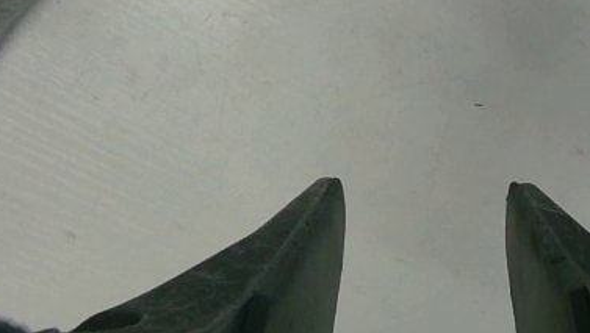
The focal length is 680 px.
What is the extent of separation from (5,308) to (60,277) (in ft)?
0.095

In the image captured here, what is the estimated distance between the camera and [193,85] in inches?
10.03

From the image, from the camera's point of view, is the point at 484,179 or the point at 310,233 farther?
the point at 484,179

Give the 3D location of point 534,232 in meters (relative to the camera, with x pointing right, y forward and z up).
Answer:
(0.038, 0.104, -0.011)

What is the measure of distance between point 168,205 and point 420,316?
116 millimetres

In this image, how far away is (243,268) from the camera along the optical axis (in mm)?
97

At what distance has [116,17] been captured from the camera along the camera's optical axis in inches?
9.65

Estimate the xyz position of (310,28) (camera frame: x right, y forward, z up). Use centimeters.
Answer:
(0.6, 24.0, 4.8)

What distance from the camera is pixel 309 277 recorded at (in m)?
0.107

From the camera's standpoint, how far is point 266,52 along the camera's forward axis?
24.6 centimetres

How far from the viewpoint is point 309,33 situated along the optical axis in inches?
9.49

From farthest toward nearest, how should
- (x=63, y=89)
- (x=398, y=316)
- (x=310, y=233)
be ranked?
(x=398, y=316) > (x=63, y=89) > (x=310, y=233)

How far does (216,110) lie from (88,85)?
4.5cm

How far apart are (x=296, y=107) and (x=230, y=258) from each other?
0.157 m

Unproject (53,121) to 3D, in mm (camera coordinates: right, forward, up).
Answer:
(-85, 267, 17)

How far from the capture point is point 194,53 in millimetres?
249

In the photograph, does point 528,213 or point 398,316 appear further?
point 398,316

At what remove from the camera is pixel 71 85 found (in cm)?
25.9

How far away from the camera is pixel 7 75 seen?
0.259 metres

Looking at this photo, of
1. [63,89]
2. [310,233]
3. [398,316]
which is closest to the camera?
[310,233]

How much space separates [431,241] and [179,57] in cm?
12.3

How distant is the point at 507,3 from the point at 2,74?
179 millimetres

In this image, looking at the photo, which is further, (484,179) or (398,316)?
(398,316)
